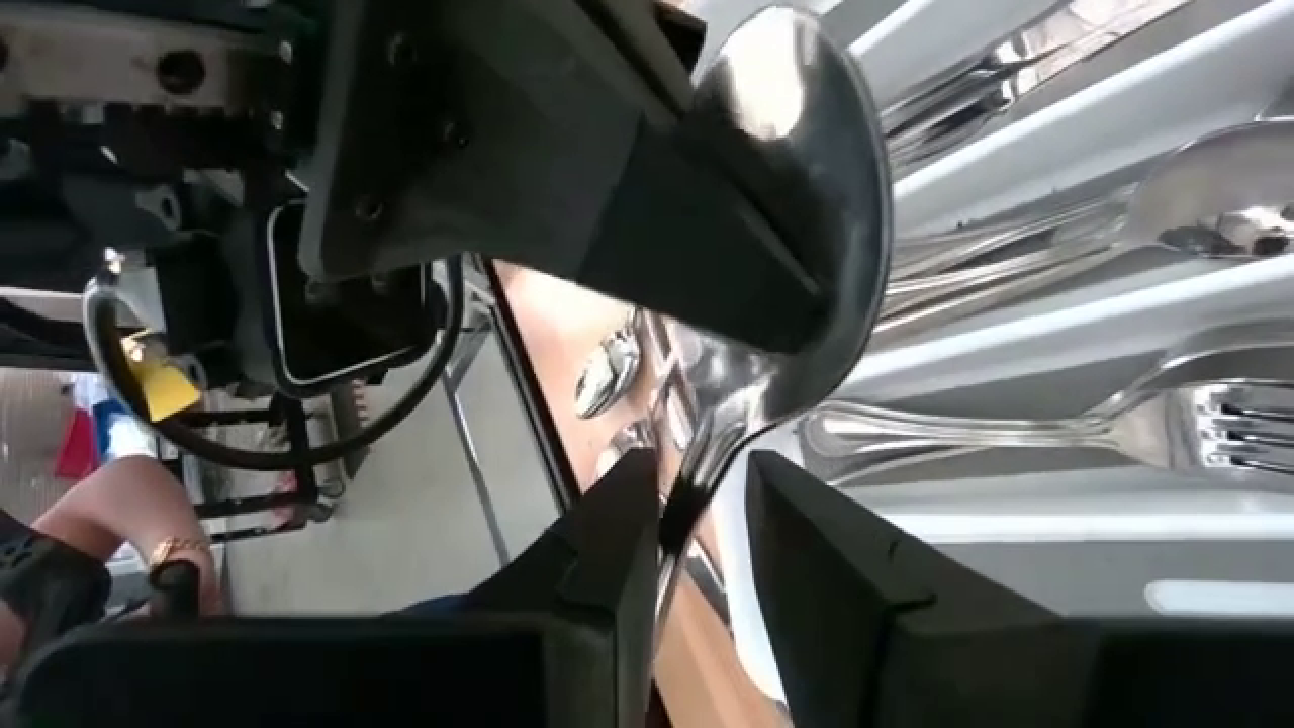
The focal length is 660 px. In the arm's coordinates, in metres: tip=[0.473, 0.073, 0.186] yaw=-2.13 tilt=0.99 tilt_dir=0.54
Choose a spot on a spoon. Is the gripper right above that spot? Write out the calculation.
Spoon: pixel (609, 373)
Where the gripper would land: (708, 478)
Error right in the picture: about -0.251 m
Error up in the picture: about 0.024 m
Picture right, in the arm's axes = (cos(yaw), sin(yaw)) = (cos(-2.13), sin(-2.13)) = (-0.531, -0.848)
Picture up, in the arm's axes = (-sin(yaw), cos(yaw)) = (0.848, -0.531)
Move = error right * picture right + error up * picture up = -0.251 * (-0.531, -0.848) + 0.024 * (0.848, -0.531) = (0.154, 0.200) m
New position = tip + move = (0.473, 0.073) + (0.154, 0.200) = (0.627, 0.273) m
Distance to move = sqrt(0.154^2 + 0.200^2) = 0.252 m
Lined up (within 0.02 m)? 0.252 >= 0.02, so no
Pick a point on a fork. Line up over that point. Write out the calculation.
Fork: pixel (1206, 427)
Where the gripper would land: (708, 478)
Error right in the picture: about 0.027 m
Error up in the picture: about 0.004 m
Picture right, in the arm's axes = (cos(yaw), sin(yaw)) = (cos(-2.13), sin(-2.13)) = (-0.531, -0.848)
Picture up, in the arm's axes = (-sin(yaw), cos(yaw)) = (0.848, -0.531)
Move = error right * picture right + error up * picture up = 0.027 * (-0.531, -0.848) + 0.004 * (0.848, -0.531) = (-0.011, -0.025) m
New position = tip + move = (0.473, 0.073) + (-0.011, -0.025) = (0.462, 0.048) m
Distance to move = sqrt((-0.011)^2 + (-0.025)^2) = 0.027 m
Already lined up (within 0.02 m)? 0.027 >= 0.02, so no
